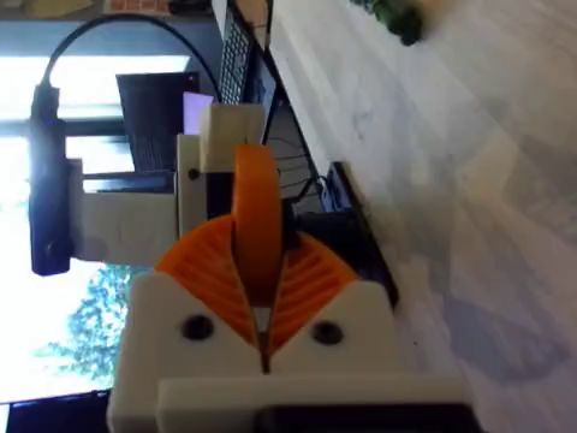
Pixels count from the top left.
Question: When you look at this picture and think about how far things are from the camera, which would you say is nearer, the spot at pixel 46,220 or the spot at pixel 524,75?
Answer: The spot at pixel 524,75.

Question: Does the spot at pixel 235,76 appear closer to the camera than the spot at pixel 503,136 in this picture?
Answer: No.

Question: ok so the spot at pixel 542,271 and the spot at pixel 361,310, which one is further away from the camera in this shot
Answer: The spot at pixel 542,271.

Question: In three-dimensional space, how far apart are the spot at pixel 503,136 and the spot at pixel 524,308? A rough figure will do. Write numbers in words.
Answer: Four inches.

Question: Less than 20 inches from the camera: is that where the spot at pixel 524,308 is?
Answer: Yes.

